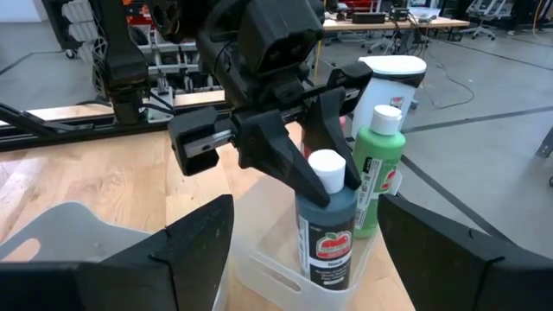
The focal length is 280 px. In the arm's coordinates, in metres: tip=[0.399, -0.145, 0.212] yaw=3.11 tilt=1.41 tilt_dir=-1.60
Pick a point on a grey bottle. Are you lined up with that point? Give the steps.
Grey bottle: pixel (326, 233)
Going straight down, the gripper lands: below the picture
Gap right in the picture ≈ 0.027 m
Gap up in the picture ≈ 0.068 m
Picture right, in the arm's axes = (cos(yaw), sin(yaw)) = (cos(3.11), sin(3.11)) = (-1.000, 0.032)
Picture up, in the arm's axes = (-sin(yaw), cos(yaw)) = (-0.032, -1.000)
Move = gap right × picture right + gap up × picture up = 0.027 × (-1.000, 0.032) + 0.068 × (-0.032, -1.000) = (-0.029, -0.067) m
Goal = tip + move = (0.399, -0.145) + (-0.029, -0.067) = (0.370, -0.212) m
Distance to move = √((-0.029)² + (-0.067)²) = 0.073 m
Lined up (within 0.02 m)? 0.073 ≥ 0.02, so no
